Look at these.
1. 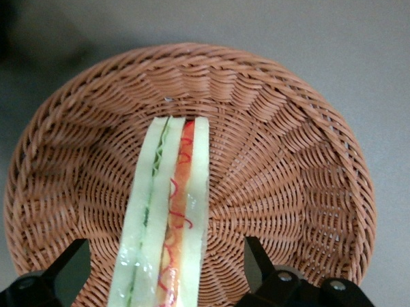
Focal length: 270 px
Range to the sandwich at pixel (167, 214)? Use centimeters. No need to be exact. 17 cm
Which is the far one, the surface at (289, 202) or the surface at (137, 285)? The surface at (289, 202)
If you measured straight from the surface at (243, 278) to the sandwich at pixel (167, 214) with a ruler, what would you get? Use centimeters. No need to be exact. 14 cm
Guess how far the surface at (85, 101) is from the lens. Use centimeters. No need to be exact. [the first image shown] 19 cm
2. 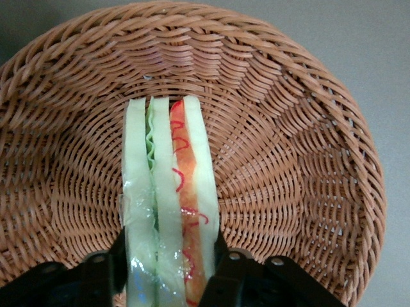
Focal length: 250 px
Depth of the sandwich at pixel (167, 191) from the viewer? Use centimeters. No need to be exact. 14 cm
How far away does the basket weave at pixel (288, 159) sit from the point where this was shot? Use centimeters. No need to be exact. 20 cm
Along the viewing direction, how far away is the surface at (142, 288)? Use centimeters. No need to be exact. 12 cm
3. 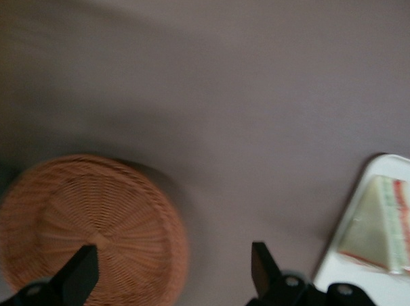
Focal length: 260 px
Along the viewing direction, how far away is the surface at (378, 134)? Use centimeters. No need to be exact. 39 cm
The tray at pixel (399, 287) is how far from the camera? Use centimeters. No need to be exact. 42 cm
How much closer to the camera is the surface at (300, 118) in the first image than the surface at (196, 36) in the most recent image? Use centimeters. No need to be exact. 20 cm
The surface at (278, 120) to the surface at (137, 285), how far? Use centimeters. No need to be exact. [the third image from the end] 16 cm
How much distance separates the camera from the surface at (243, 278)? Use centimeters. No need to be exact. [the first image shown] 26 cm
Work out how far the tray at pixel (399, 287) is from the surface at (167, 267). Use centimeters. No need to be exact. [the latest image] 38 cm
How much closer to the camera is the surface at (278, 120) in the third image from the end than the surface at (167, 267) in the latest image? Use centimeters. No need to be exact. 20 cm
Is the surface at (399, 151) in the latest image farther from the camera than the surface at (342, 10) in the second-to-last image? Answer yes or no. Yes
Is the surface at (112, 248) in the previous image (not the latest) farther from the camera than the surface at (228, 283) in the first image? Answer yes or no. No
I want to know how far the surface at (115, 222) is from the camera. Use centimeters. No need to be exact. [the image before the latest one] 22 cm
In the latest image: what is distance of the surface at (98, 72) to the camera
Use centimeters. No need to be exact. 41 cm
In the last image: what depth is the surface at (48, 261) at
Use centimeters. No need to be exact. 45 cm
